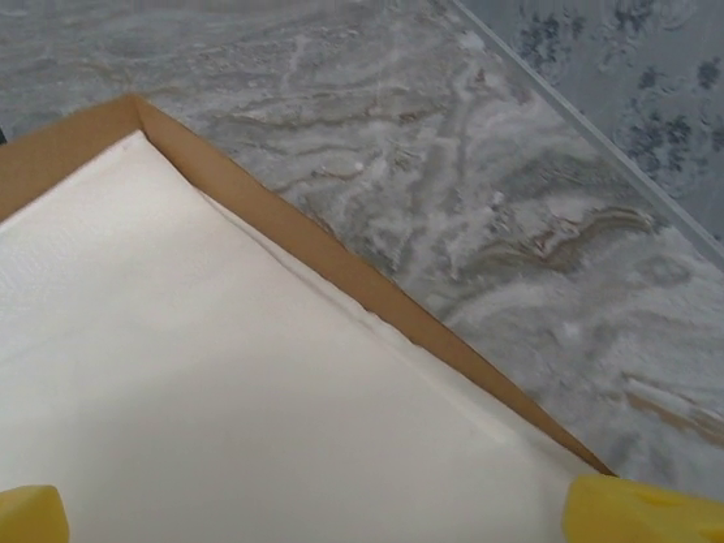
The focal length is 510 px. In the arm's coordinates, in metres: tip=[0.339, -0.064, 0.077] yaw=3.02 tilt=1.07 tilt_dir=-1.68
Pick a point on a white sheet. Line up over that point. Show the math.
White sheet: pixel (259, 459)
Where the gripper would land: (318, 535)
Error right in the picture ≈ -0.014 m
Error up in the picture ≈ 0.016 m
Picture right, in the arm's axes = (cos(yaw), sin(yaw)) = (cos(3.02), sin(3.02)) = (-0.993, 0.121)
Picture up, in the arm's axes = (-sin(yaw), cos(yaw)) = (-0.121, -0.993)
Move = error right · picture right + error up · picture up = -0.014 · (-0.993, 0.121) + 0.016 · (-0.121, -0.993) = (0.012, -0.018) m
New position = tip + move = (0.339, -0.064) + (0.012, -0.018) = (0.351, -0.082) m
Distance to move = √(0.012² + (-0.018)²) = 0.022 m
Lined up before moving (within 0.02 m)? 0.022 ≥ 0.02, so no
